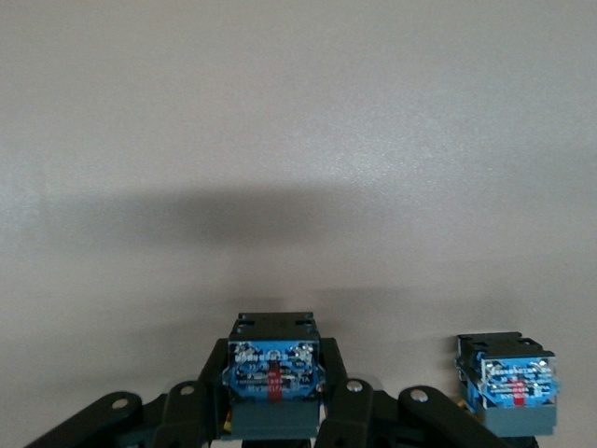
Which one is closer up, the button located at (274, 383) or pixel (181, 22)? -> The button located at (274, 383)
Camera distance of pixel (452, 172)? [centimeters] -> 18 cm
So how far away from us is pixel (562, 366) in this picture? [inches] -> 7 in
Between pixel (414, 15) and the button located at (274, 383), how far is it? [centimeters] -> 18 cm
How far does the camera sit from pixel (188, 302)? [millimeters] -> 190 mm
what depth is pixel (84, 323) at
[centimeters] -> 19 cm
